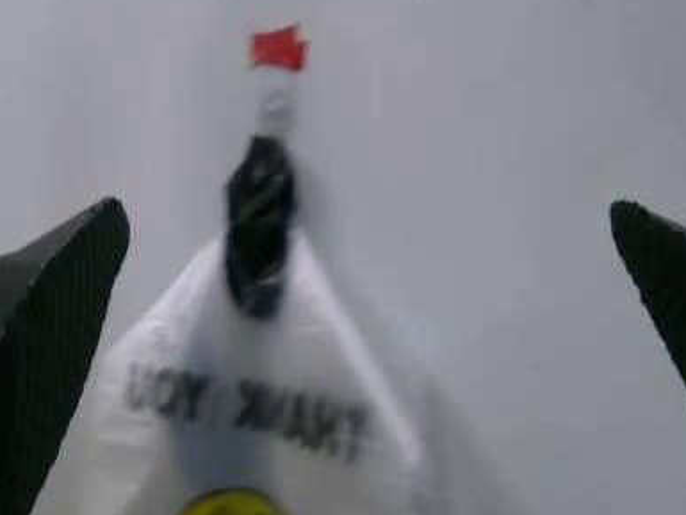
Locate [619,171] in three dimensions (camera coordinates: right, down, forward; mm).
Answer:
(176, -41, 377)

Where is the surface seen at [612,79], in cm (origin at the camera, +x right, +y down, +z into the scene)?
(17.4, -8.7, 38.1)

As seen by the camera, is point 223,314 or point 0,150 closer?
point 223,314

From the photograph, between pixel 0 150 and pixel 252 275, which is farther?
pixel 0 150

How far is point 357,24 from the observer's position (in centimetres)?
46.1

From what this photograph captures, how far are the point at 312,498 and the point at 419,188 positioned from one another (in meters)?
0.19

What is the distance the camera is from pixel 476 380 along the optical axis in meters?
0.41

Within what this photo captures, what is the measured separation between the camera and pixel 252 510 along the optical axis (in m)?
0.45

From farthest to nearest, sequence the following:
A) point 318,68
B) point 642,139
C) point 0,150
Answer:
point 0,150 → point 318,68 → point 642,139

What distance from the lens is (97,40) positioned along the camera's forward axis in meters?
0.58

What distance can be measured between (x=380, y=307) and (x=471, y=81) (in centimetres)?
14.1

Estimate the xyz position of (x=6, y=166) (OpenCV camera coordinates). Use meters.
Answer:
(-0.385, -0.077, 0.631)

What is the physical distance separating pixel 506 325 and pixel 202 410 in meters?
0.25

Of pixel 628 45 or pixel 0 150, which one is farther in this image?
pixel 0 150

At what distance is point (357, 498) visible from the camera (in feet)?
1.38

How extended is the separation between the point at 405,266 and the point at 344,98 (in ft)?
0.37

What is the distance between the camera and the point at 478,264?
0.41 metres

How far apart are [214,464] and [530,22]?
347mm

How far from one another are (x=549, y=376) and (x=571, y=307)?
3.7cm

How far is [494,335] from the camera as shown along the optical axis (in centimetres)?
40.6

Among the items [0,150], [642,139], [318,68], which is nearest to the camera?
[642,139]

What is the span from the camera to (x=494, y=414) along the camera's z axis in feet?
1.32

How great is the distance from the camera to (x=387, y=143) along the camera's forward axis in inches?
17.50
